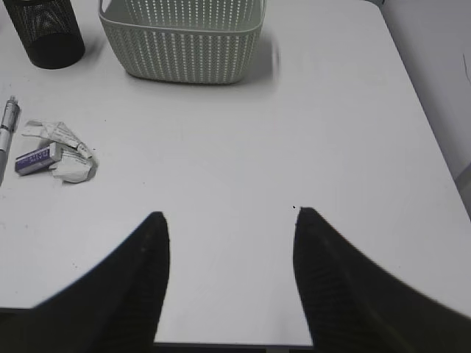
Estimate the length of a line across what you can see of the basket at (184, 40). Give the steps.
True size ≈ 18.1 cm
Opposite edges: (110, 42), (256, 42)
Size in the image = 256 - 110 = 146 px
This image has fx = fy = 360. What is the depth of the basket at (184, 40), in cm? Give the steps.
Distance from the camera = focal length * true size / size in the image = 360 * 18.1 / 146 = 44.6 cm
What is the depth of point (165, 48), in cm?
43.7
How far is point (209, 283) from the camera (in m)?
0.33
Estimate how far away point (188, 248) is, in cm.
34.6
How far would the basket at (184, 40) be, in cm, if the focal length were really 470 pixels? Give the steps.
Distance from the camera = focal length * true size / size in the image = 470 * 18.1 / 146 = 58.3 cm
